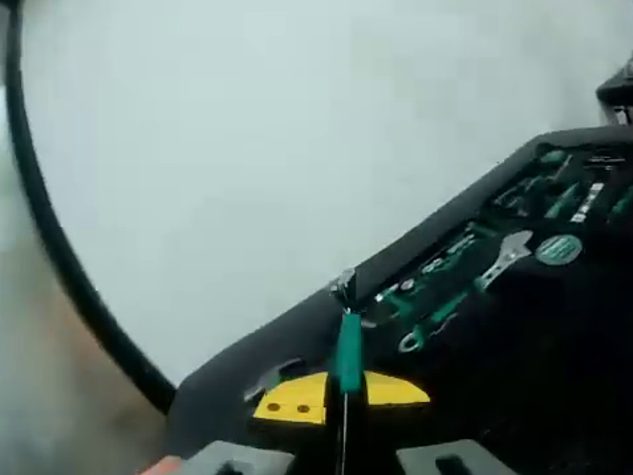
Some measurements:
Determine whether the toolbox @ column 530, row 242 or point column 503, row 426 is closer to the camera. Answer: point column 503, row 426
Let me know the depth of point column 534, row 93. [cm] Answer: 61
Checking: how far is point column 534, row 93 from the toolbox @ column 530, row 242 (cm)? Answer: 75
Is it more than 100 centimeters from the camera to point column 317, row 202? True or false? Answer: false
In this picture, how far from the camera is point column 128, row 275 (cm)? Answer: 50
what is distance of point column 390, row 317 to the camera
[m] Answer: 0.30
